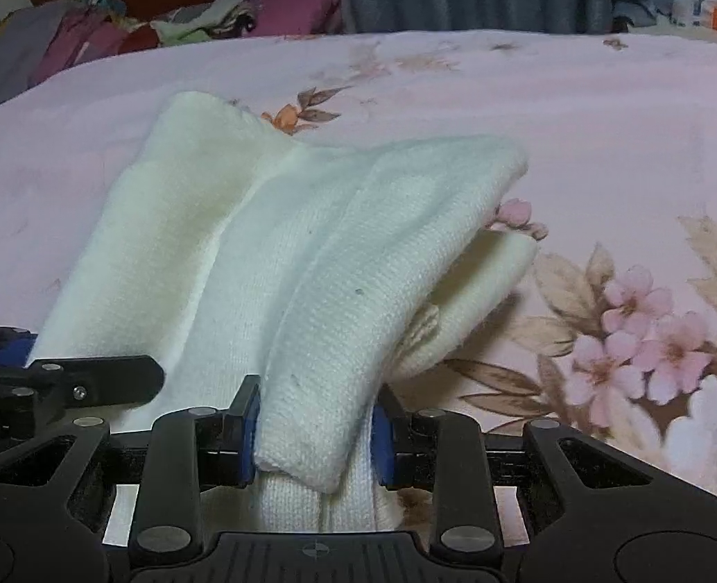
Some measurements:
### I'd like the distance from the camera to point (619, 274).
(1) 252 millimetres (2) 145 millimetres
1

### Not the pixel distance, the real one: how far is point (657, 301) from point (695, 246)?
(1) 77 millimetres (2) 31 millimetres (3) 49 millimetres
3

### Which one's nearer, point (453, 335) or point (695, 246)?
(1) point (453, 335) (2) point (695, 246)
1

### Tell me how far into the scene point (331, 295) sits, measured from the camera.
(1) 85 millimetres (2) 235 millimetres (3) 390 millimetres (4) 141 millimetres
4

